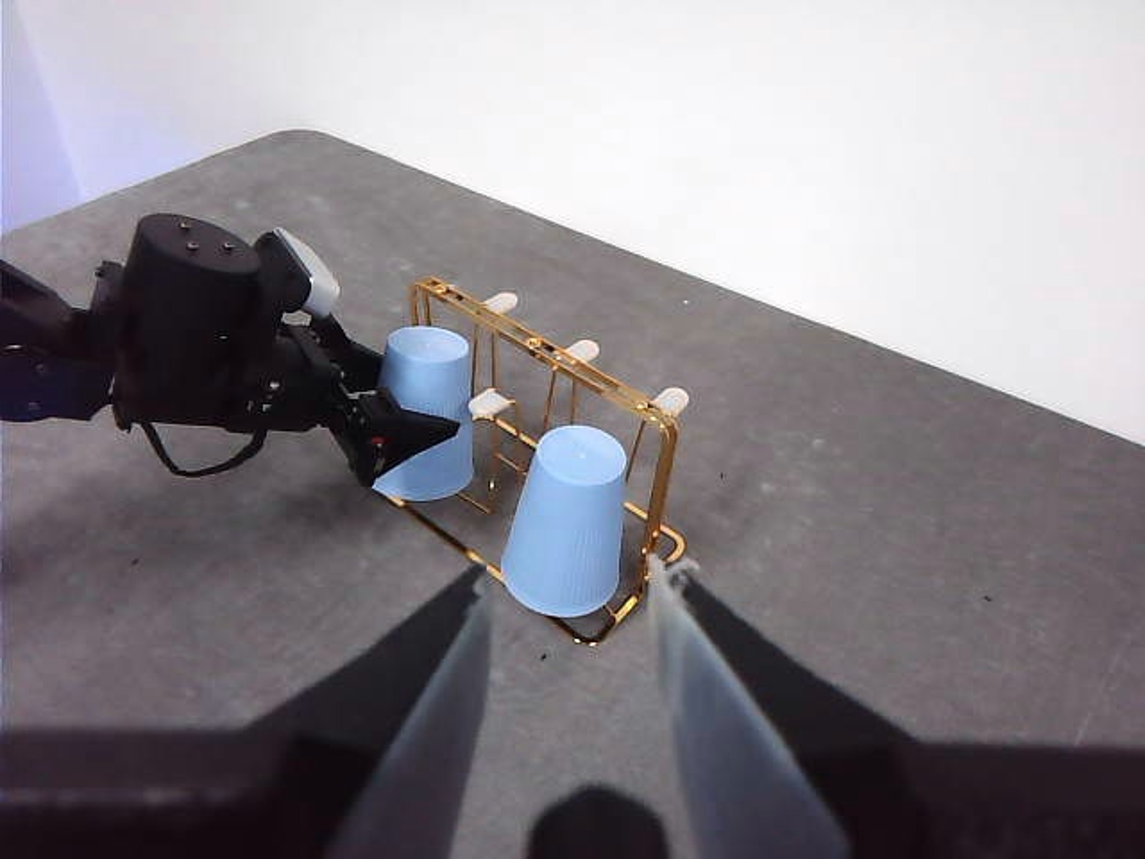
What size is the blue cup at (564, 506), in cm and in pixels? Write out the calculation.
Physical size ≈ 12.4 cm
Opposite edges: (556, 616), (571, 427)
Size in pixels = √((571 − 556)² + (616 − 427)²) = 190 px
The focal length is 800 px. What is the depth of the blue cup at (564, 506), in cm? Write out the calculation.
Depth = focal length × physical size / size in pixels = 800 × 12.4 / 190 = 52.2 cm
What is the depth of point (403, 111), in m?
1.011
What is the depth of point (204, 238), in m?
0.422
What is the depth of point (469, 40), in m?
0.904
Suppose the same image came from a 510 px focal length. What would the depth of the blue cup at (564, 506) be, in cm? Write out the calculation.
Depth = focal length × physical size / size in pixels = 510 × 12.4 / 190 = 33.3 cm
